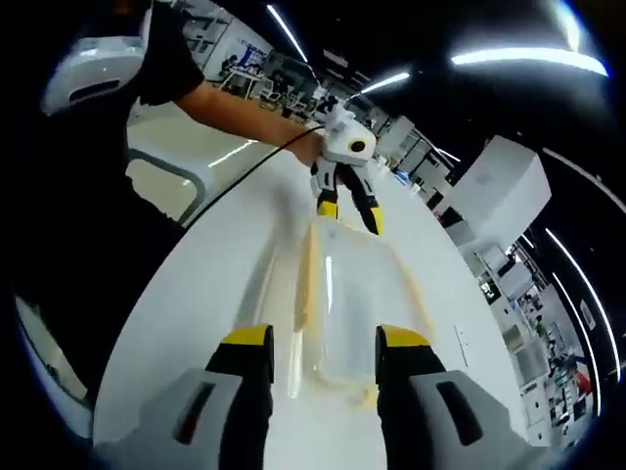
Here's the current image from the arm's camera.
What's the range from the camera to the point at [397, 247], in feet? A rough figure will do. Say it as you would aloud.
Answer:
two feet
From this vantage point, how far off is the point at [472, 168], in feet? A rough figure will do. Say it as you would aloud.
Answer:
nine feet
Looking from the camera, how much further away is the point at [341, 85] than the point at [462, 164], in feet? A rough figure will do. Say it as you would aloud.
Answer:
seven feet
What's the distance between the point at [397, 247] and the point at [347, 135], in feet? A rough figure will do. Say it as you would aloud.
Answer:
one foot
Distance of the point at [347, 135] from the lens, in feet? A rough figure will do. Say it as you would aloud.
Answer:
one foot
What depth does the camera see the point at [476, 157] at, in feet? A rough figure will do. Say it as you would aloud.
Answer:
nine feet
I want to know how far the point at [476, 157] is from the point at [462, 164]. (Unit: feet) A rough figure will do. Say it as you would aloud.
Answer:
one foot
